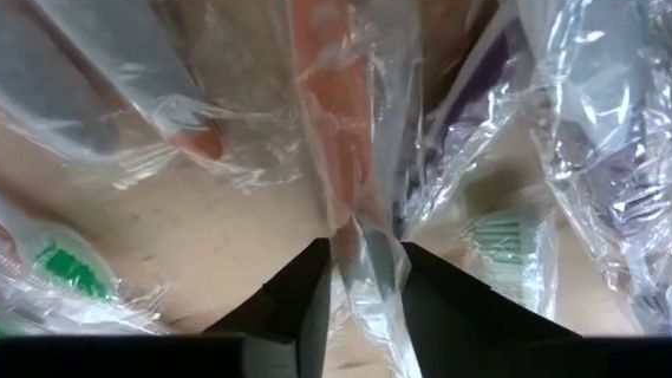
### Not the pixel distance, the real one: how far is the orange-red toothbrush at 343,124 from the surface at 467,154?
~2.8 cm

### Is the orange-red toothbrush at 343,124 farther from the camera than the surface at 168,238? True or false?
False

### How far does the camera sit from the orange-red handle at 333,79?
Looks like 7.0 cm.

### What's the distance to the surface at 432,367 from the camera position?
8.2 cm.

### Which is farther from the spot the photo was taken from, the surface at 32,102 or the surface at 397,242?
The surface at 397,242 is more distant.

